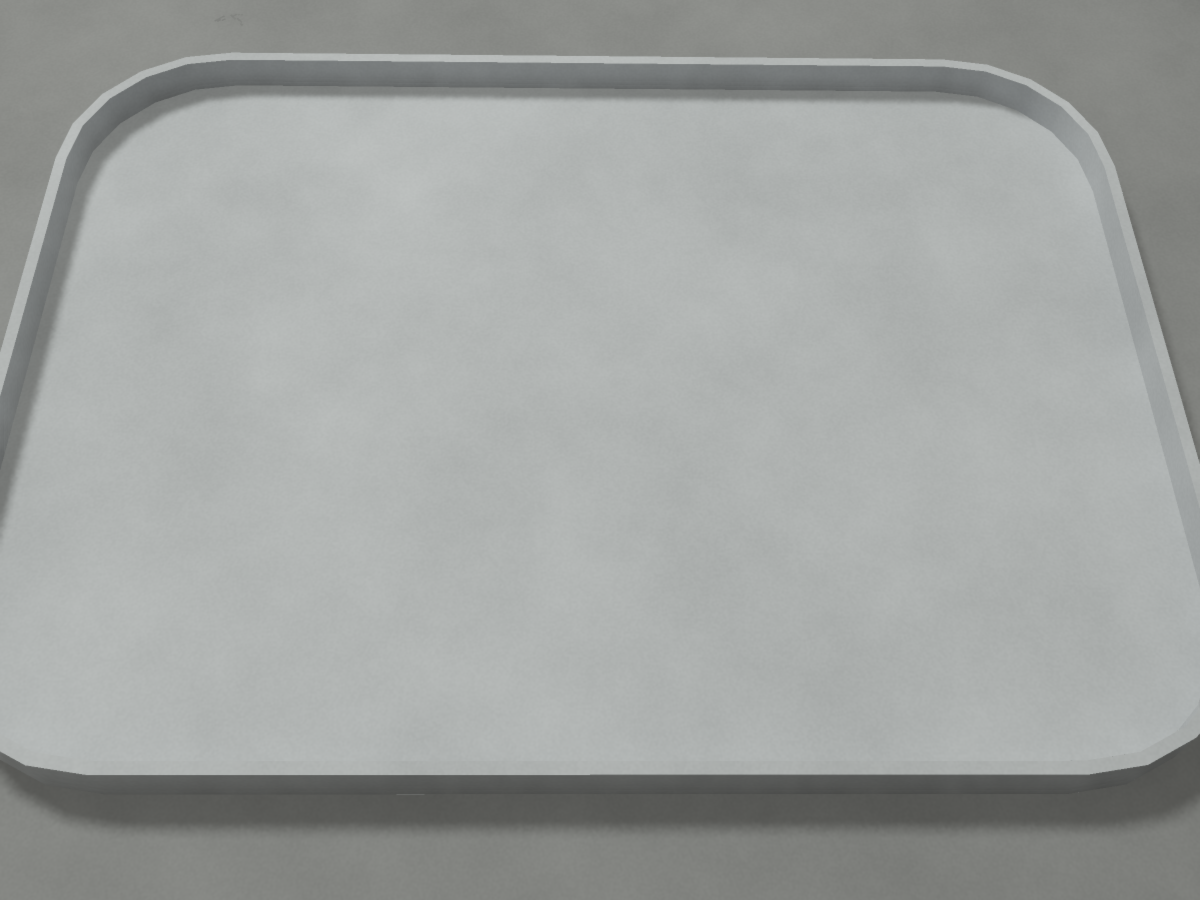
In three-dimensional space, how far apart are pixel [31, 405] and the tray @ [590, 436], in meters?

0.138 m

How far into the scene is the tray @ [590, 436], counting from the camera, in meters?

0.330 m

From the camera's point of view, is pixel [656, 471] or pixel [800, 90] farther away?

Pixel [800, 90]

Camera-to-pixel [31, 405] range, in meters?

0.332 m

